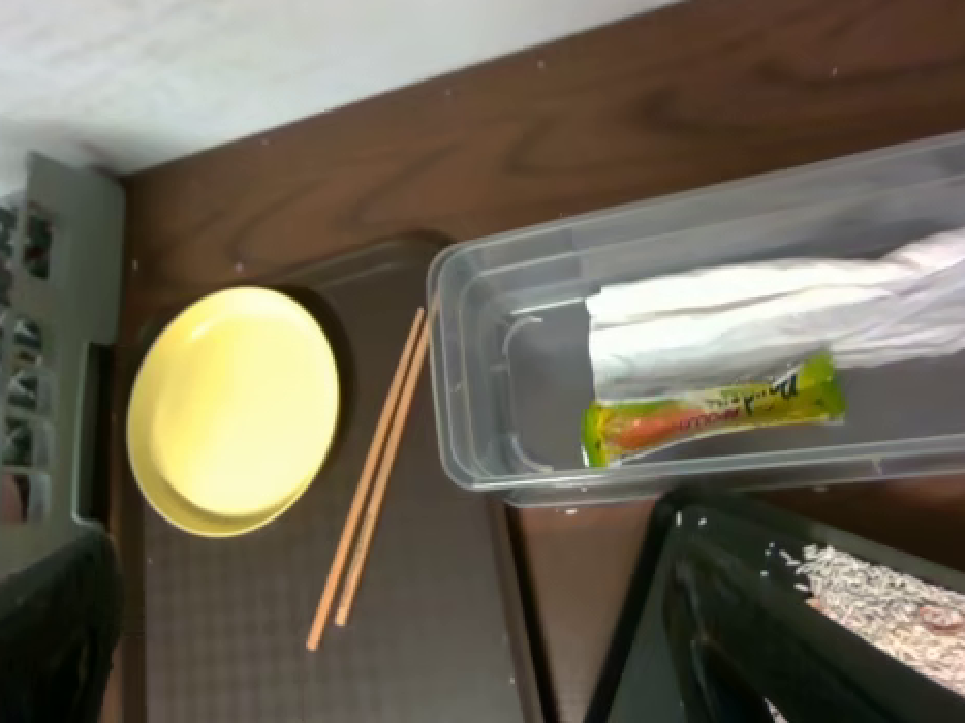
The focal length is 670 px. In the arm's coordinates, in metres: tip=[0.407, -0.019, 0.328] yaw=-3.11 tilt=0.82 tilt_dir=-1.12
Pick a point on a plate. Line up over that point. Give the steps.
Plate: pixel (236, 385)
Spot straight below the gripper: (613, 568)
Gap right in the picture ~ -0.266 m
Gap up in the picture ~ 0.131 m
Picture right, in the arm's axes = (cos(yaw), sin(yaw)) = (cos(-3.11), sin(-3.11)) = (-1.000, -0.032)
Picture up, in the arm's axes = (-sin(yaw), cos(yaw)) = (0.032, -1.000)
Move = gap right * picture right + gap up * picture up = -0.266 * (-1.000, -0.032) + 0.131 * (0.032, -1.000) = (0.270, -0.122) m
New position = tip + move = (0.407, -0.019) + (0.270, -0.122) = (0.677, -0.141) m
Length of the move = sqrt(0.270**2 + (-0.122)**2) = 0.296 m
Lined up before the move (within 0.02 m)? 0.296 >= 0.02, so no
